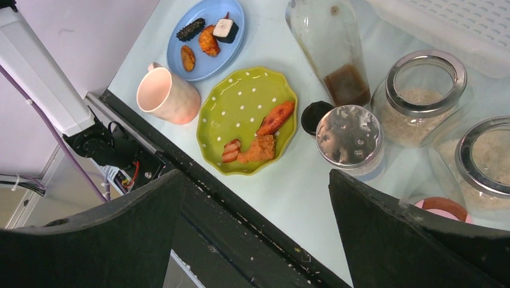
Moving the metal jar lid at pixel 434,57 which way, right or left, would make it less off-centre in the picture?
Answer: left
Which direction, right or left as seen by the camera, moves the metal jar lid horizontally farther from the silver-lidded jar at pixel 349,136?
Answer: right
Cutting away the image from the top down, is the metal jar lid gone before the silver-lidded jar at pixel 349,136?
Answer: yes
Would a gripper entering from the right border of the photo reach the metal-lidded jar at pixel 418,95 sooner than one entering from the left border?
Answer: yes
